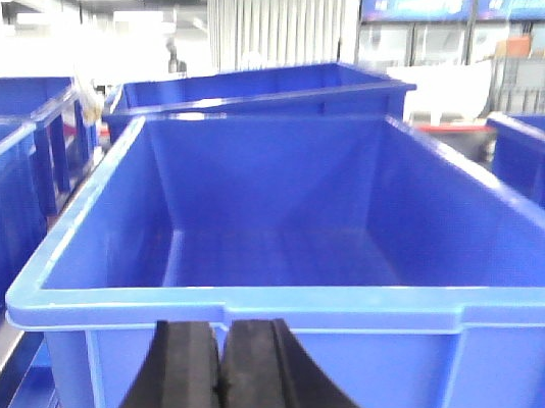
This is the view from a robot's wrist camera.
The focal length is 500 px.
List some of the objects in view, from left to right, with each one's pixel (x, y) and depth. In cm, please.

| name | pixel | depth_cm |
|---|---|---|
| blue plastic bin | [325, 89] | 103.0 |
| blue plastic bin | [518, 159] | 64.3 |

